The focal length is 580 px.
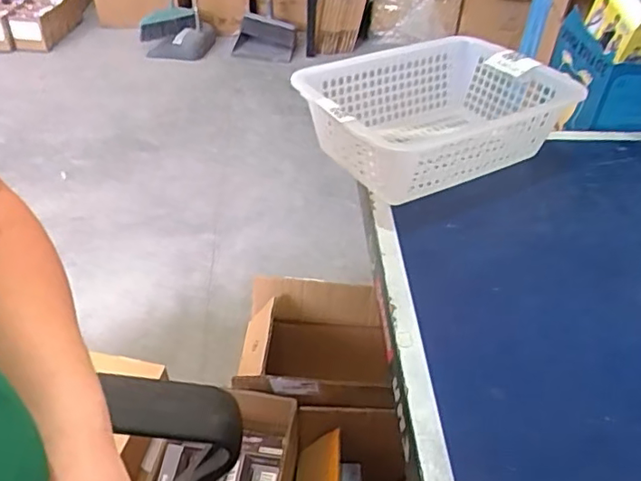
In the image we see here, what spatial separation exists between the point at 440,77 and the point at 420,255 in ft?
0.938

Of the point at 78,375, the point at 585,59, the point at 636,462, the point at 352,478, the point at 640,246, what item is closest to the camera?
the point at 78,375

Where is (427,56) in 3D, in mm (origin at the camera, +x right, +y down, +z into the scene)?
(128, -220, 694)

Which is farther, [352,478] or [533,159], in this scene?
[352,478]

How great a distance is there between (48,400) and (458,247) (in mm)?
384

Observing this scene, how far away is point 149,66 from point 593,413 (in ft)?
8.802

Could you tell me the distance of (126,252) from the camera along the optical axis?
170.6 centimetres

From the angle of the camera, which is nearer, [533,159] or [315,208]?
[533,159]

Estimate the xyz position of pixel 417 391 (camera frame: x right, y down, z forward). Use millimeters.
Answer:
(68, 107, 409)

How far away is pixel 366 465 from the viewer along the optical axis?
106.7 cm

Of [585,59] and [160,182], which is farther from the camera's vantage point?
[160,182]

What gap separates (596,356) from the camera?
44.7cm

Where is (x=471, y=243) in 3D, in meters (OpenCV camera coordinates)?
(0.141, 0.003, 0.545)

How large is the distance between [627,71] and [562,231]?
0.256m

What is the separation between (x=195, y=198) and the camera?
6.221 feet

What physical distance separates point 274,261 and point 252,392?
0.825m

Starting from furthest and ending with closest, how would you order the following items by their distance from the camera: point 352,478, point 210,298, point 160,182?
1. point 160,182
2. point 210,298
3. point 352,478

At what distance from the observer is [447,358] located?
0.438 m

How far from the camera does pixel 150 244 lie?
170.8cm

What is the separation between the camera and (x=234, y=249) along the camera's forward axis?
181.7 centimetres

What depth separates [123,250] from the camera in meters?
1.712

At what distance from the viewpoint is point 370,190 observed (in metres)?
0.590

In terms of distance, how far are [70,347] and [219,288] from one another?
132.0cm
